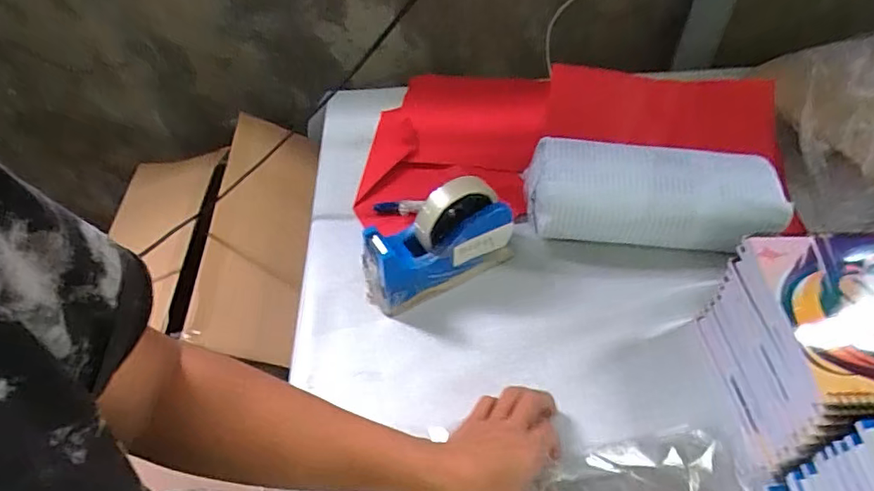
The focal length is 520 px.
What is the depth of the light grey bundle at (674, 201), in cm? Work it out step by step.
Edge pixels: (524, 184), (793, 204)
Physical span ≈ 29.9 cm
Span in the image = √((793 − 524)² + (204 − 184)²) = 270 px
Distance from the camera = focal length × physical span / span in the image = 520 × 29.9 / 270 = 57.6 cm
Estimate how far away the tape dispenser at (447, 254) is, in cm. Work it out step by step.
Edge pixels: (365, 280), (510, 207)
Physical span ≈ 16.6 cm
Span in the image = √((510 − 365)² + (280 − 207)²) = 162 px
Distance from the camera = focal length × physical span / span in the image = 520 × 16.6 / 162 = 53.3 cm
